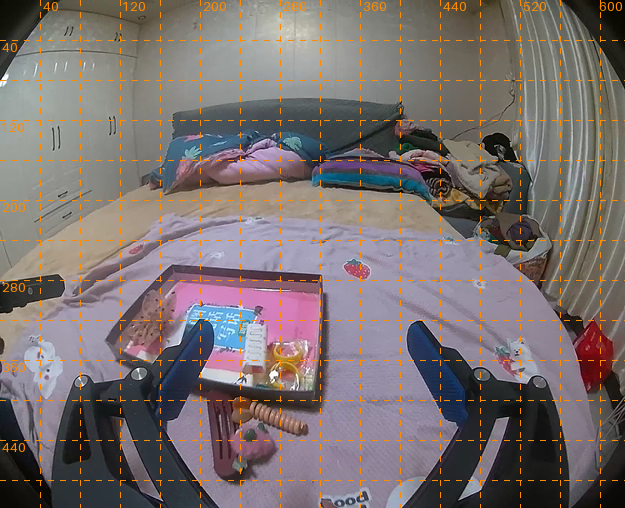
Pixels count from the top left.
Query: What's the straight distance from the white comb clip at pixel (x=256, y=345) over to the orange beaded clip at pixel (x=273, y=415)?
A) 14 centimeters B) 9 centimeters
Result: B) 9 centimeters
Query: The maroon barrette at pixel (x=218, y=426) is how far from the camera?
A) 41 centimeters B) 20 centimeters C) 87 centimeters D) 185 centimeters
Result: B) 20 centimeters
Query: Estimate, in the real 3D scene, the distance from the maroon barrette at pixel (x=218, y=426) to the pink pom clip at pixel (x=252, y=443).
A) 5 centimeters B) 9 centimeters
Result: A) 5 centimeters
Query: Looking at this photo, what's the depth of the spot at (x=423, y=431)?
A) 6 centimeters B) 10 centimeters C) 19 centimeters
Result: C) 19 centimeters
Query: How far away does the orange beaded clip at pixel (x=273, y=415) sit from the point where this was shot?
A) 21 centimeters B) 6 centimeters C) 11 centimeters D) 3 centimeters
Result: A) 21 centimeters
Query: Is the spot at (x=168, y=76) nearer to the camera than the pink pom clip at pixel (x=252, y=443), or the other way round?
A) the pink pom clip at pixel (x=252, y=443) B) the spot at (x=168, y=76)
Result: A) the pink pom clip at pixel (x=252, y=443)
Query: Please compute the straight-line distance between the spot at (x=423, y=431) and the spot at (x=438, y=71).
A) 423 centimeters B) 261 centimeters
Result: B) 261 centimeters
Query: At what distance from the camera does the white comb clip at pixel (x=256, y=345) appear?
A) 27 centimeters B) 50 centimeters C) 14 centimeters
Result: A) 27 centimeters
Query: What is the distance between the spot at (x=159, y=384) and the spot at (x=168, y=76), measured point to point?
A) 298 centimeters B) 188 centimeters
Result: A) 298 centimeters
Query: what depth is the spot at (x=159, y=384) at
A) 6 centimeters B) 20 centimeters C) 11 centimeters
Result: A) 6 centimeters
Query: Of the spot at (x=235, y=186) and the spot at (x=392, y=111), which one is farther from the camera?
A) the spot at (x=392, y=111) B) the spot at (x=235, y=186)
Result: A) the spot at (x=392, y=111)
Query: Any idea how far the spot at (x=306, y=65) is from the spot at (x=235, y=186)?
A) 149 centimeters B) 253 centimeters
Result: A) 149 centimeters
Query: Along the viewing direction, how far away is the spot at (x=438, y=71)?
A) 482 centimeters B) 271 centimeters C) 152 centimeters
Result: C) 152 centimeters
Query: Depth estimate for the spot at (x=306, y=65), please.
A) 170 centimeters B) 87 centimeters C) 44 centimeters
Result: A) 170 centimeters
